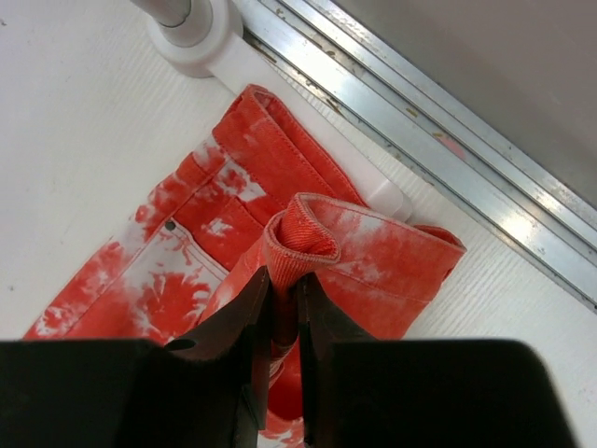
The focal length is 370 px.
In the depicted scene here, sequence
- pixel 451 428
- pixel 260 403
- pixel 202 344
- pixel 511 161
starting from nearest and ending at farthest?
pixel 451 428 → pixel 202 344 → pixel 260 403 → pixel 511 161

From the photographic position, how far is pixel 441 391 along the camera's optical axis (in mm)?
31

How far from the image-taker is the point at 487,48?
0.712 ft

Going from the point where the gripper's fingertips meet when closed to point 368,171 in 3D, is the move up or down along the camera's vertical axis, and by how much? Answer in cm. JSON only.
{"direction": "up", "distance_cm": 5.4}

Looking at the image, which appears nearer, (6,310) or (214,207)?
(214,207)

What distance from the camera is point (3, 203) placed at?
279mm

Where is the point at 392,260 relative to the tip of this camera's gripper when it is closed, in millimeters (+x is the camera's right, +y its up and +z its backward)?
(56, 0, -56)

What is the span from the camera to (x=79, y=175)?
0.887 ft

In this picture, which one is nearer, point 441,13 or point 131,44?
point 441,13

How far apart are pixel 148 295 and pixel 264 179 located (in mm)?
117

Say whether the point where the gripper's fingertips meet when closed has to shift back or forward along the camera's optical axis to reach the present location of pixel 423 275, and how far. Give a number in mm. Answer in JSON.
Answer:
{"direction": "forward", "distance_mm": 67}

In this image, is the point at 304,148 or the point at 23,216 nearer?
the point at 304,148

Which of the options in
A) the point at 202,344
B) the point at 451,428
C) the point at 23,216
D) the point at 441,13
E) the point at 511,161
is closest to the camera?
the point at 451,428

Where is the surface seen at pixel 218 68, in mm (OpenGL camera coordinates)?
(-51, 99, -231)

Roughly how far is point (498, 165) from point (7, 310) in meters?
0.386

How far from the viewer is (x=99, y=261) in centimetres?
26.7

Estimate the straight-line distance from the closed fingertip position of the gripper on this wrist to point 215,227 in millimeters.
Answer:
115

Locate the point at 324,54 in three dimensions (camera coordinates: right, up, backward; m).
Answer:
(0.016, 0.115, -0.245)

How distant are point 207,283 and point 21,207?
15.9cm

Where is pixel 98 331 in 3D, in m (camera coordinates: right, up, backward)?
(-0.143, -0.074, -0.259)

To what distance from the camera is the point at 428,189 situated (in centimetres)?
24.9

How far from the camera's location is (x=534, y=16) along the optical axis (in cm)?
19.8

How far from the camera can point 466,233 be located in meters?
0.251

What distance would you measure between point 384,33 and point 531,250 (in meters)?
0.177

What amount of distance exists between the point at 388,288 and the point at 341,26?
0.173 meters

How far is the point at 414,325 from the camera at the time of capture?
262 mm

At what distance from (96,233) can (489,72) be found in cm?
29.1
